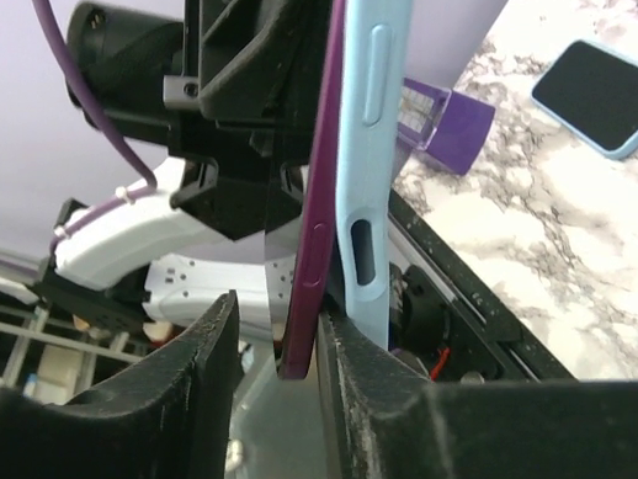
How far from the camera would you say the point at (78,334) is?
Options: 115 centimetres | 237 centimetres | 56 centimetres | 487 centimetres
237 centimetres
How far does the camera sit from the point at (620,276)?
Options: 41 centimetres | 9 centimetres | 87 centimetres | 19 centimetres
41 centimetres
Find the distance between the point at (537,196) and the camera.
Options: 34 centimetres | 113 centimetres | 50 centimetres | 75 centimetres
50 centimetres
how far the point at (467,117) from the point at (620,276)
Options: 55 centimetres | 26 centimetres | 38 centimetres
26 centimetres
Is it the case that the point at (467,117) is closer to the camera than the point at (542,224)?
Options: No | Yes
No
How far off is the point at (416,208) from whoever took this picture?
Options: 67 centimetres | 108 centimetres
67 centimetres
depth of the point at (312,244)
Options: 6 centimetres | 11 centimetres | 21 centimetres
11 centimetres
